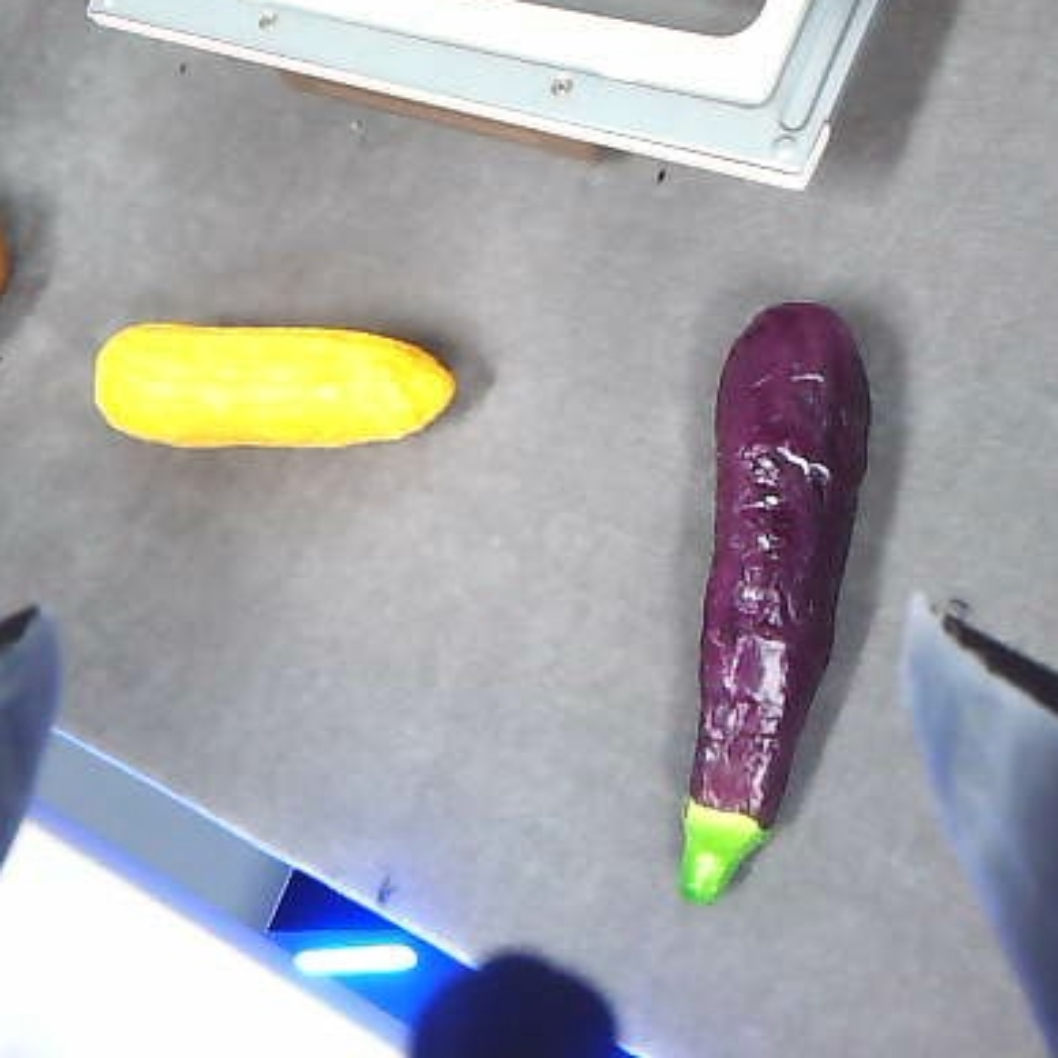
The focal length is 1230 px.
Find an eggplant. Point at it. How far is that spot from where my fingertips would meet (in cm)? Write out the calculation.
Where the fingertips would meet: pixel (498, 637), depth ≈ 13.4 cm
Eggplant: pixel (778, 571), depth ≈ 33.1 cm
Forward = object depth − fingertip depth = 33.1 − 13.4 = 19.7 cm
Right of the fingertips ≈ 7.5 cm
Down from the fingertips ≈ 2.0 cm
Straight-line distance = √(forward² + right² + down²) = √(19.7² + 7.5² + 2.0²) = 21.2 cm
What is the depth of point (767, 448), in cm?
33.8
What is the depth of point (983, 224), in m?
0.373
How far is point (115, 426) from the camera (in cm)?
43.8
